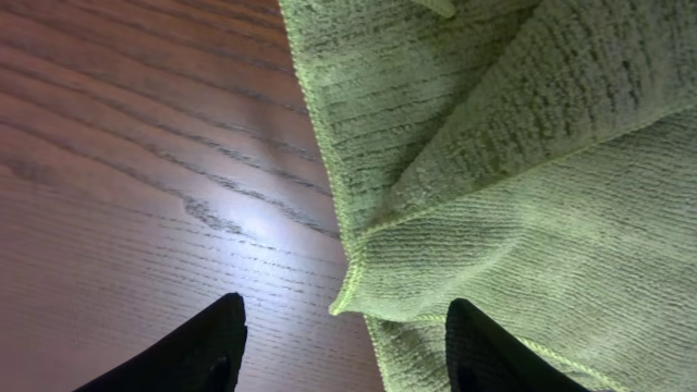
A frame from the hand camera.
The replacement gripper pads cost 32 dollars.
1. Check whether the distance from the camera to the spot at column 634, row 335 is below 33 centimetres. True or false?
True.
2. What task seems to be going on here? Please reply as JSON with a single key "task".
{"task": "handling or folding a cloth on a wooden surface"}
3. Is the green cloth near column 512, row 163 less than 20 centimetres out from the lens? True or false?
True.
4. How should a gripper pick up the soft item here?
Pinch a raised fold or edge gently and lift slowly so it doesn't slip or snag.
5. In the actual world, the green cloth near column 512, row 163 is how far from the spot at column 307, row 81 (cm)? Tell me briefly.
It's about 8 centimetres.
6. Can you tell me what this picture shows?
A crumpled, partly folded green cloth lies on a dark brown wood-grain surface, with two black gripper fingertips at the bottom edge.
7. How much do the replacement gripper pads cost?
The replacement gripper pads cost 32 dollars.
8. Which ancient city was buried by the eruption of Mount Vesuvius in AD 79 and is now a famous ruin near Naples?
Pompeii
